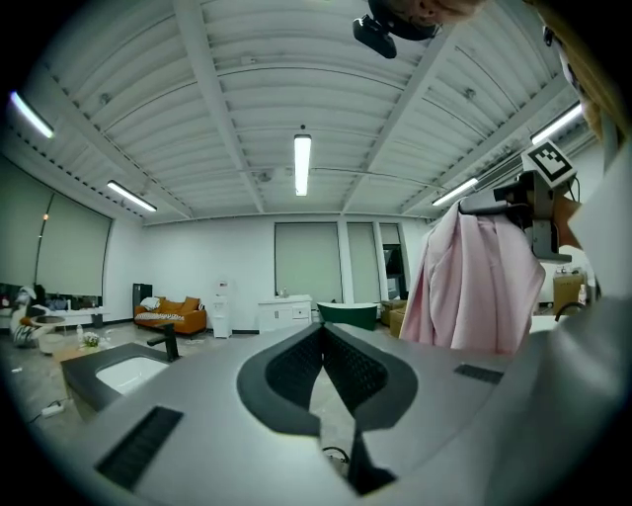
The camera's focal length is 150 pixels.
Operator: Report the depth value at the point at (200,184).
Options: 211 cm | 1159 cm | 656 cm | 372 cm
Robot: 211 cm
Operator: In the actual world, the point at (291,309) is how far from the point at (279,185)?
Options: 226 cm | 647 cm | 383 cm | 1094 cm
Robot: 226 cm
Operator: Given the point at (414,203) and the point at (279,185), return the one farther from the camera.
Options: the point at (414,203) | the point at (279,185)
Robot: the point at (414,203)
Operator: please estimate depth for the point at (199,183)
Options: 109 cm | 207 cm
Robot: 207 cm
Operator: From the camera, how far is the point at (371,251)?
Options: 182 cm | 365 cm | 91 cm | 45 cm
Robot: 365 cm
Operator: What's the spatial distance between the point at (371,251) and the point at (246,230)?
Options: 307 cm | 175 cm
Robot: 307 cm
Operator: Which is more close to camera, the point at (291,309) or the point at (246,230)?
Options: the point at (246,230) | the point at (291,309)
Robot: the point at (291,309)
